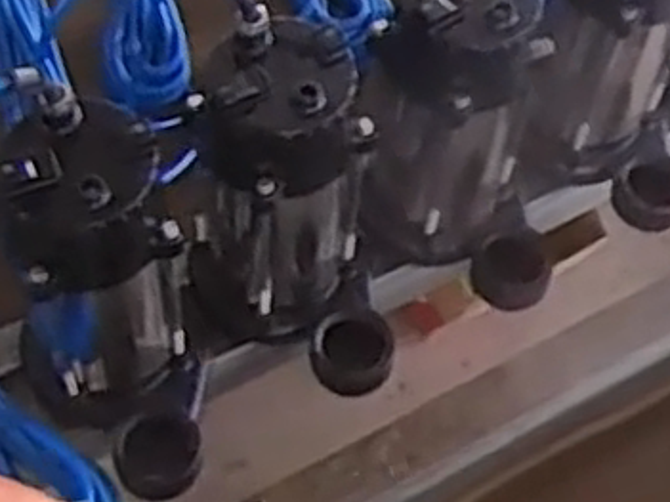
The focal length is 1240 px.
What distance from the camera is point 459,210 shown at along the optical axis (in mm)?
867

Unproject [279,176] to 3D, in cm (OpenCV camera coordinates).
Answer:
(-3.2, -4.3, 70.5)

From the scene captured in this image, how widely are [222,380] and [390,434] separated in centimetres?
13.0

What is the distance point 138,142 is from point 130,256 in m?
0.063

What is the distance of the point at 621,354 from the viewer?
2.860ft

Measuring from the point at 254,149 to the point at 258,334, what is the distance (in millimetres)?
194

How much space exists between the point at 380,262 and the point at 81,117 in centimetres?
31.8

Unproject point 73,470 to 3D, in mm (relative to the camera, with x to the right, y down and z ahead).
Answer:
(-161, 135, 764)

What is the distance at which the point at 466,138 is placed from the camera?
2.786ft

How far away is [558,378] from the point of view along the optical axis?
85.2cm

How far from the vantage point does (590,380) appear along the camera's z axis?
2.855 ft

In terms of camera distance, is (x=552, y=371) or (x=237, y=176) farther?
(x=552, y=371)

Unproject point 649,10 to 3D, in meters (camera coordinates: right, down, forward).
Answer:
(0.204, -0.156, 0.796)

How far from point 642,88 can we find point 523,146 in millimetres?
94

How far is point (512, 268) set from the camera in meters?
0.844

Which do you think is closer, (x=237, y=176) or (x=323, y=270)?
(x=237, y=176)

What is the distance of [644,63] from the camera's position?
85.6 cm

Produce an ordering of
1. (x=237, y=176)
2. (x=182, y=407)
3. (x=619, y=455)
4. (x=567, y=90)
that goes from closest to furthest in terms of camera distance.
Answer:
(x=237, y=176), (x=182, y=407), (x=567, y=90), (x=619, y=455)

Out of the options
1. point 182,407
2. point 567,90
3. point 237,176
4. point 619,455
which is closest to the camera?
point 237,176

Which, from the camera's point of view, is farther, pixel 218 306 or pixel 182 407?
pixel 218 306

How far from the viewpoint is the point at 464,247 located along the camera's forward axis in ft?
2.876

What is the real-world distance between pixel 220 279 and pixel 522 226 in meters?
0.219

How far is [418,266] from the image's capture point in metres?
0.903
